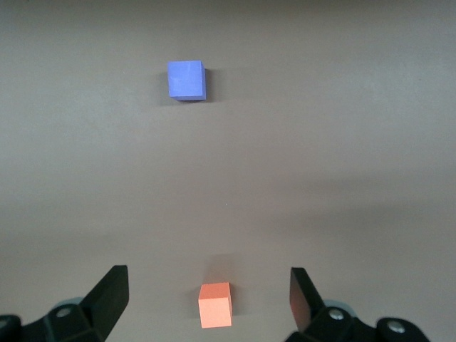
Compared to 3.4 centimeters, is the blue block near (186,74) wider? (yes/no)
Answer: yes
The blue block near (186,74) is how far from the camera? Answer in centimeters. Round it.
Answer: approximately 48 centimeters
